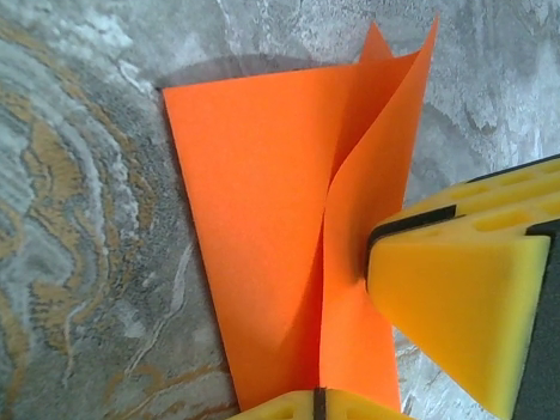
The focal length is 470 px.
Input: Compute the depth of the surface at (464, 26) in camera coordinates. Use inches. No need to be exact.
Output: Maybe 7 inches.
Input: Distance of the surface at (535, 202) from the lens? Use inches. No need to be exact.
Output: Depth: 4 inches.
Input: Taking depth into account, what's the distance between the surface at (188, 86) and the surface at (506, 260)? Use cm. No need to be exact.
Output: Close to 6 centimeters.
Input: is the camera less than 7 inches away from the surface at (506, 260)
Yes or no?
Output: Yes.
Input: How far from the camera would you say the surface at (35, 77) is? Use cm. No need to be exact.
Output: Its depth is about 6 centimeters.
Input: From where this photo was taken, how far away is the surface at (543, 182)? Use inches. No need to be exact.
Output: Roughly 4 inches from the viewpoint.
